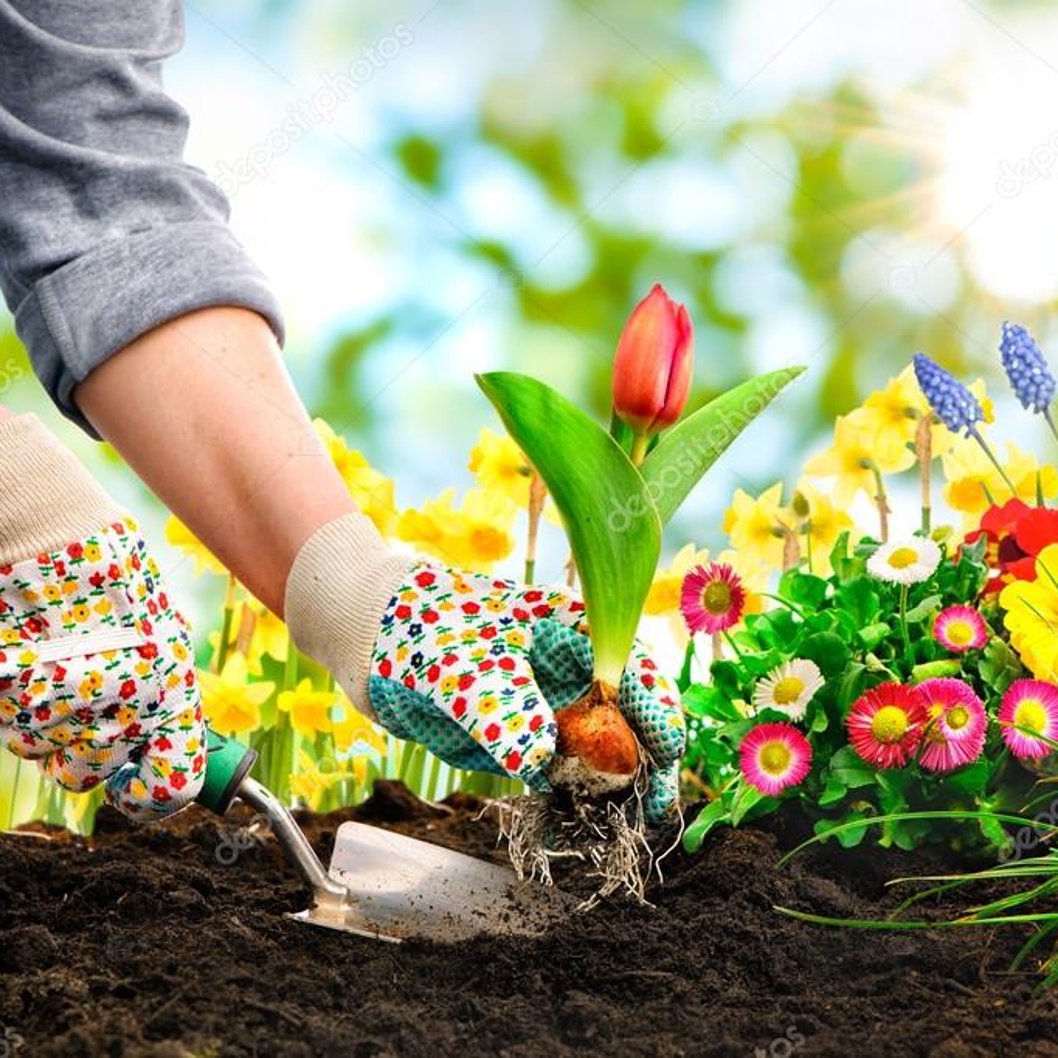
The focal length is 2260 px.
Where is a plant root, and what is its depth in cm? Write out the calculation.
Position in the image: (584, 840)
Edges: (498, 822), (664, 854)
Apparent size = √((664 − 498)² + (854 − 822)²) = 169 px
Physical size ≈ 6.7 cm
Distance from the camera = focal length × physical size ÷ apparent size = 2260 × 6.7 ÷ 169 = 89.6 cm
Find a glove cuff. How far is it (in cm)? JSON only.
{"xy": [3, 498], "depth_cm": 81.5}
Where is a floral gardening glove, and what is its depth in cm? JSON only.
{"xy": [59, 619], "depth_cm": 83.2}
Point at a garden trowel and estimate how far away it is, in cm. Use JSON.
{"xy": [362, 854], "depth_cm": 93.3}
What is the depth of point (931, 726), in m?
0.879
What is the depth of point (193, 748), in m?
0.868
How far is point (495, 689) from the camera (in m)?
0.860
